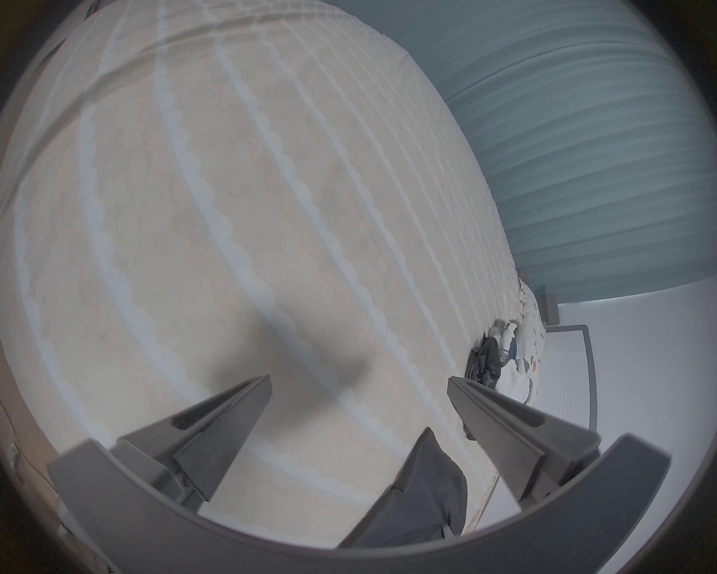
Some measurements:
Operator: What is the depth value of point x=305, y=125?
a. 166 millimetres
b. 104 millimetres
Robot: a
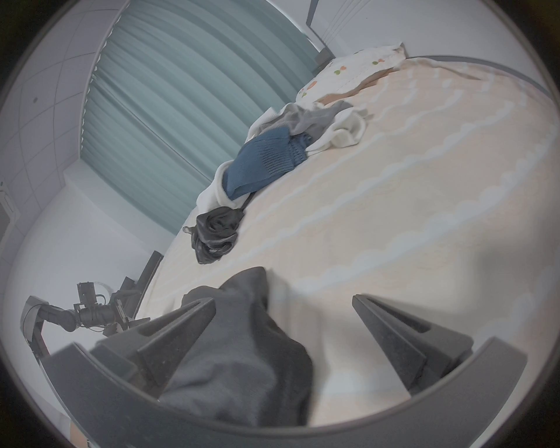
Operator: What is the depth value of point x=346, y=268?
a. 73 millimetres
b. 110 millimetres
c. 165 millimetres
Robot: b
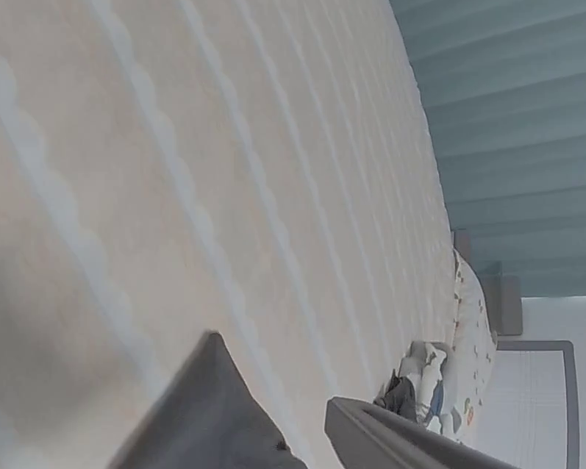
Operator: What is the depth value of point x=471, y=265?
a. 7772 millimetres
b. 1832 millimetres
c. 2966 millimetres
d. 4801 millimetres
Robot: b
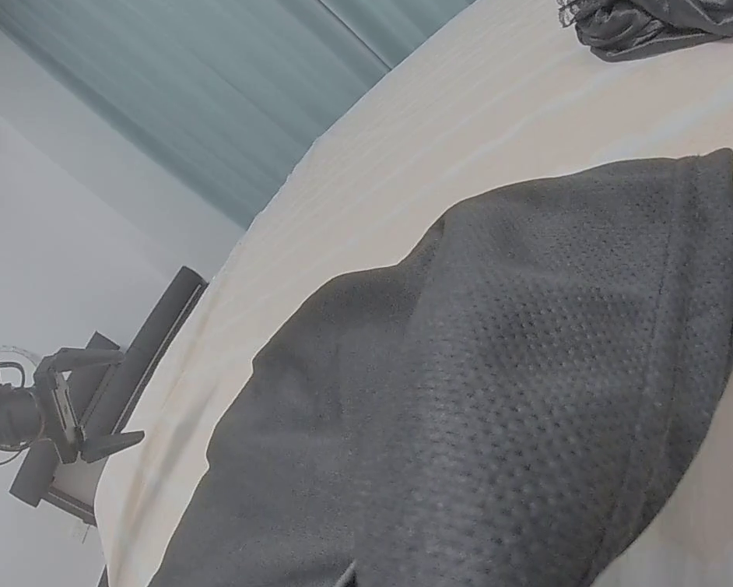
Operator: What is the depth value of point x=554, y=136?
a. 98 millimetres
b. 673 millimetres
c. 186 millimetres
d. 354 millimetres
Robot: c
